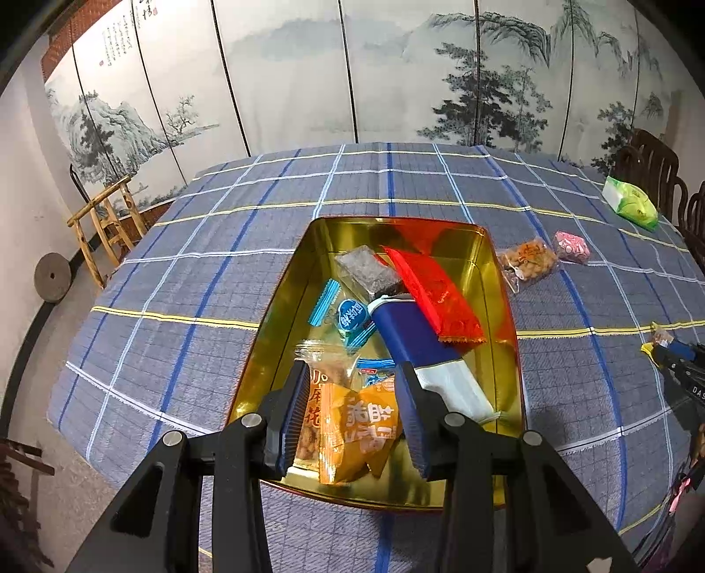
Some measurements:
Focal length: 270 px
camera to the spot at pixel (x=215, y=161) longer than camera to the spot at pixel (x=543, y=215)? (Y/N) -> Y.
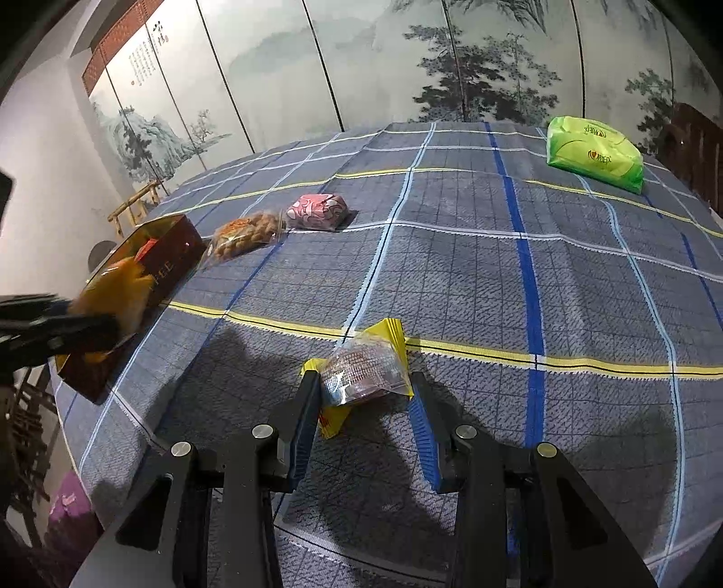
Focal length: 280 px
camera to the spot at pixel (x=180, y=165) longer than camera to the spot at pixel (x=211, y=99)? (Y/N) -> Y.
